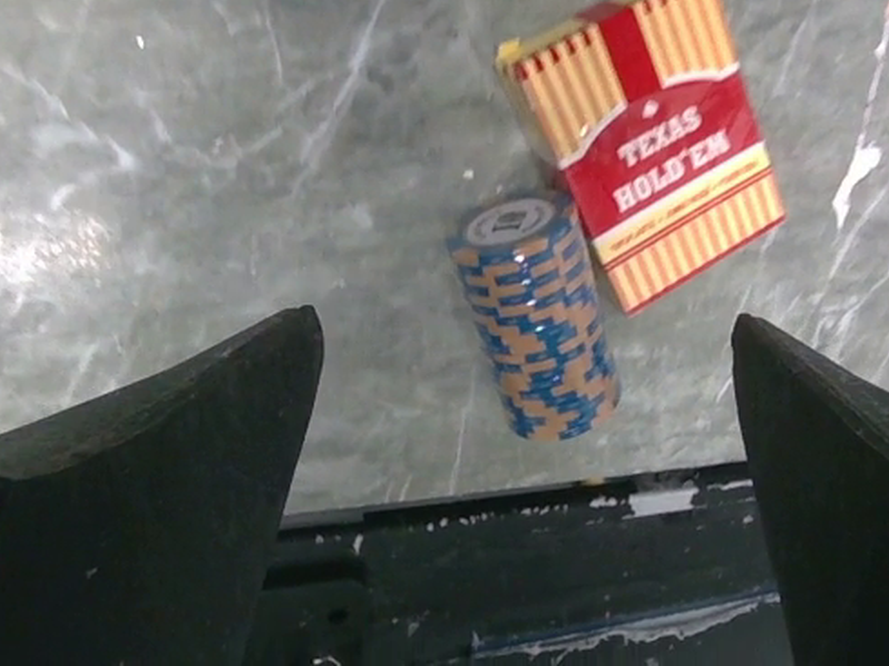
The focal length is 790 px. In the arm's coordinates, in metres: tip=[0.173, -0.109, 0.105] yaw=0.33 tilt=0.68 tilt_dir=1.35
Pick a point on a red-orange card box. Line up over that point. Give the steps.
Red-orange card box: at (655, 138)
Going straight down, the gripper lands at: (406, 196)
Offset right in the picture ≈ 0.071 m
Offset up in the picture ≈ 0.017 m
Picture right, in the arm's axes = (cos(yaw), sin(yaw)) = (cos(0.33), sin(0.33)) = (0.946, 0.324)
Picture up, in the arm's axes = (-sin(yaw), cos(yaw)) = (-0.324, 0.946)
Move = offset right · picture right + offset up · picture up = 0.071 · (0.946, 0.324) + 0.017 · (-0.324, 0.946) = (0.062, 0.039) m
Goal = tip + move = (0.173, -0.109) + (0.062, 0.039) = (0.235, -0.070) m
Distance to move = √(0.062² + 0.039²) = 0.073 m
Lined up already (within 0.02 m)? 0.073 ≥ 0.02, so no
